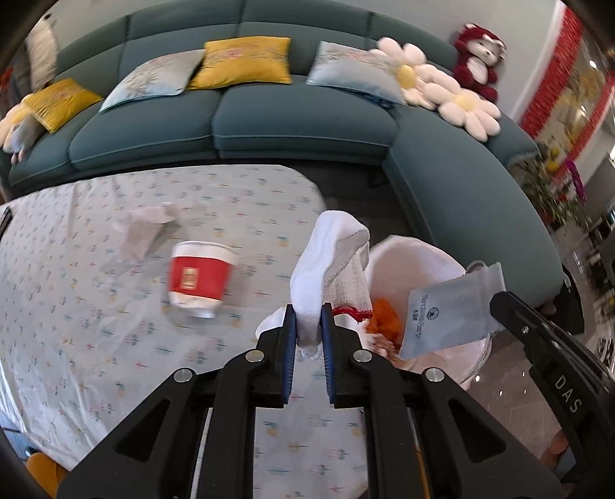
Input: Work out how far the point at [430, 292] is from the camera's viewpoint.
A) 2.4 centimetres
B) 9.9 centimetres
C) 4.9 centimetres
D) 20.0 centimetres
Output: D
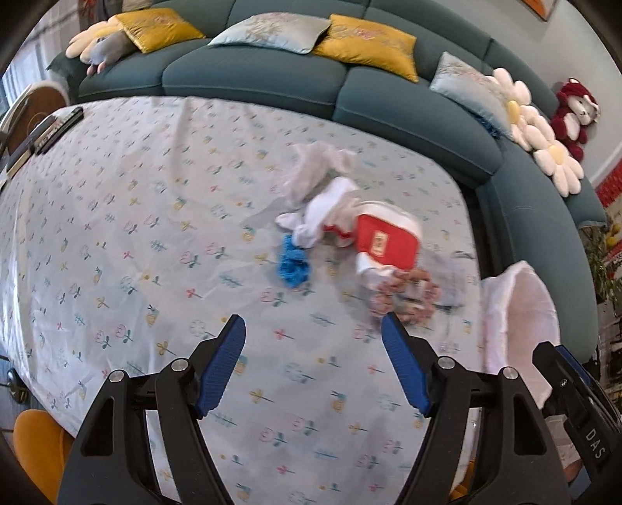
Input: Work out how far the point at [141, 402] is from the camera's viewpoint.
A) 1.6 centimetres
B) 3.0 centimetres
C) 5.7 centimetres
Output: C
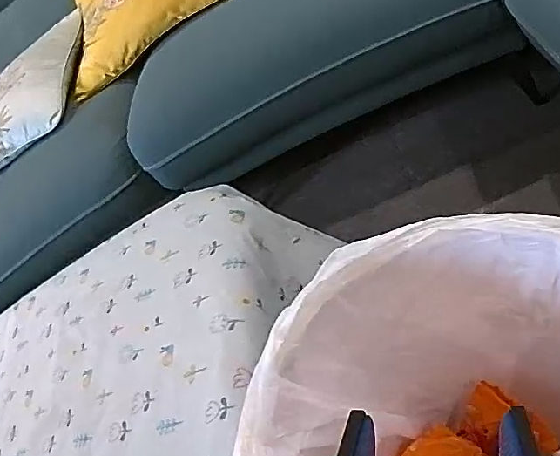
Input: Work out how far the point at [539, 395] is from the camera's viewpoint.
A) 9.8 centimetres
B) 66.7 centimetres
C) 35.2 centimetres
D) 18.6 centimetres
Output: C
